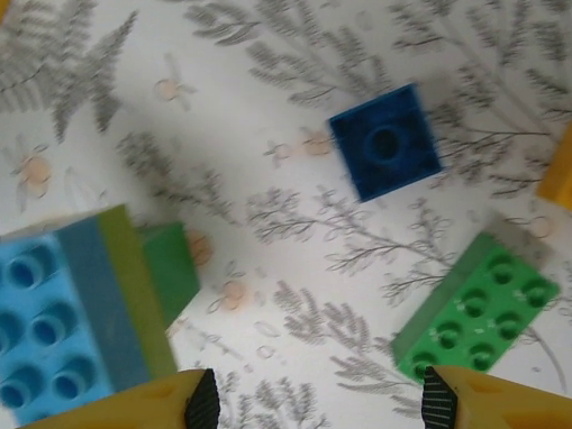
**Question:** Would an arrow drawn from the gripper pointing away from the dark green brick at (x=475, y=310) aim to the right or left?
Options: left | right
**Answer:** left

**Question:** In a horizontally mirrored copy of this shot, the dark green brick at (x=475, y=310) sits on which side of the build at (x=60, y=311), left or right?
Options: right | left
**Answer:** left

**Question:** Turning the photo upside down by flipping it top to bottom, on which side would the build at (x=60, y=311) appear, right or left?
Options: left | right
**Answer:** left

